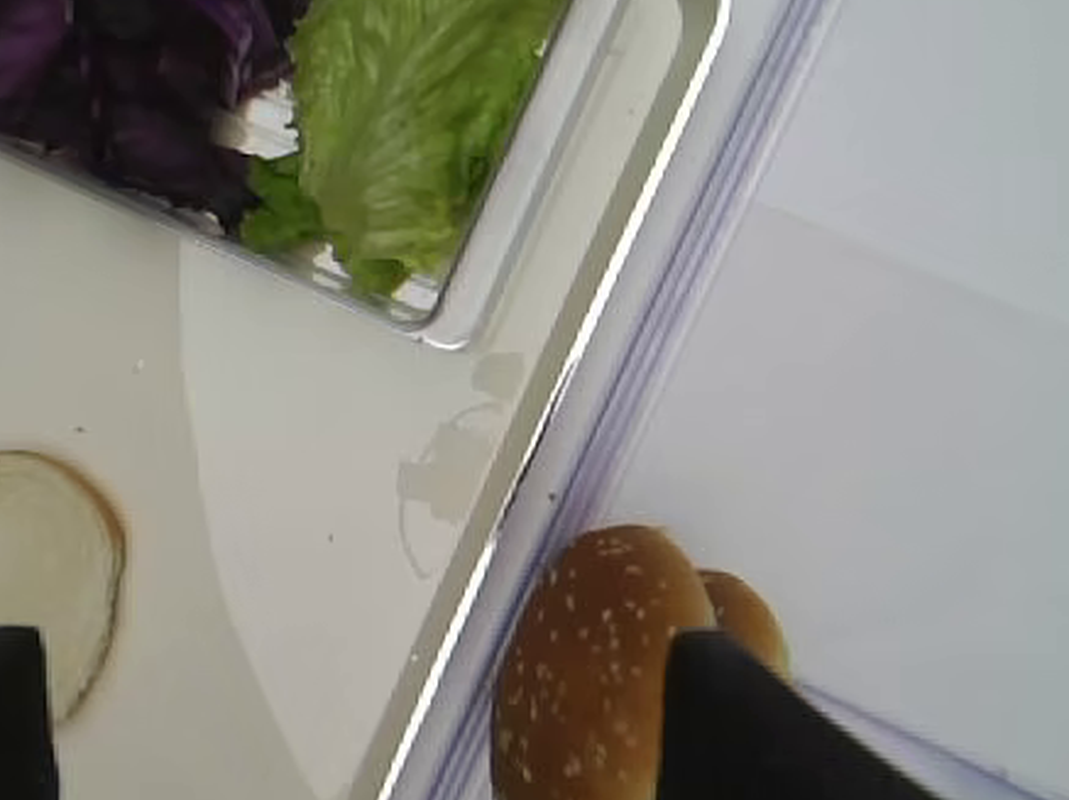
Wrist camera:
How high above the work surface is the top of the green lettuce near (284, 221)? Approx. 1.0 in.
